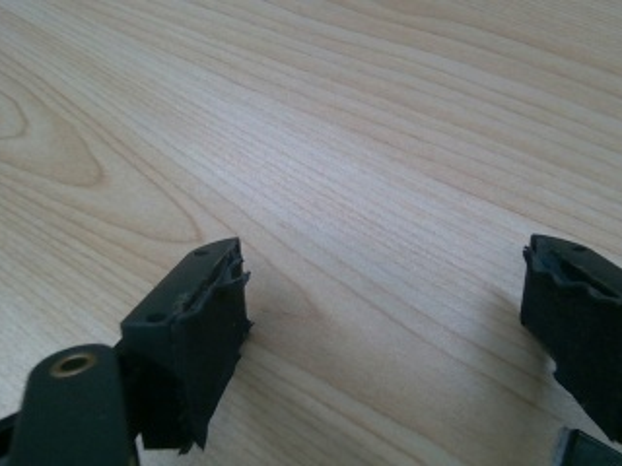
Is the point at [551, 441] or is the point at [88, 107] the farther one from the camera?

the point at [88, 107]

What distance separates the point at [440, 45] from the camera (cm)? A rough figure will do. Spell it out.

fifteen centimetres

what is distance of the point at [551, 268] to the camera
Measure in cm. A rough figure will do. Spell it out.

eight centimetres

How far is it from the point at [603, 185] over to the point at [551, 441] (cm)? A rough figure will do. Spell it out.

eight centimetres

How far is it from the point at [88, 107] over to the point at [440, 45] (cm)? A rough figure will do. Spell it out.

thirteen centimetres

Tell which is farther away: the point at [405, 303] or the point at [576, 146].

the point at [576, 146]

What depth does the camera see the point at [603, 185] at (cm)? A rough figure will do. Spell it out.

twelve centimetres

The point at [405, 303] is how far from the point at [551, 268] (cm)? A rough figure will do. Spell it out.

four centimetres

